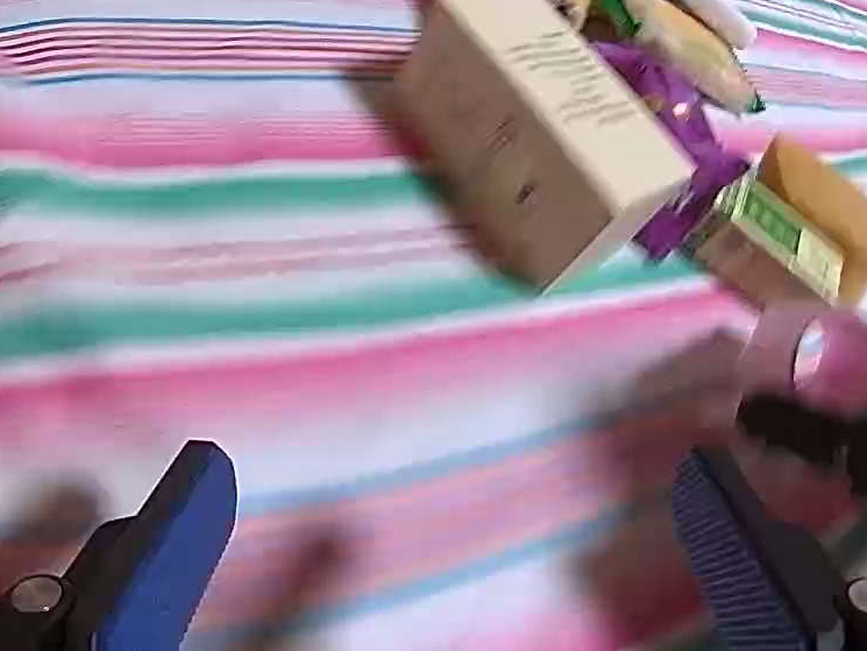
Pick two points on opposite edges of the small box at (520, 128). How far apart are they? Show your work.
Real size ≈ 7.1 cm
Edge pixels: (453, 187), (600, 59)
Size in pixels = √((600 − 453)² + (187 − 59)²) = 195 px
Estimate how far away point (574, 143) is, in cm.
21.5
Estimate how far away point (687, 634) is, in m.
0.193
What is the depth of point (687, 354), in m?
0.256
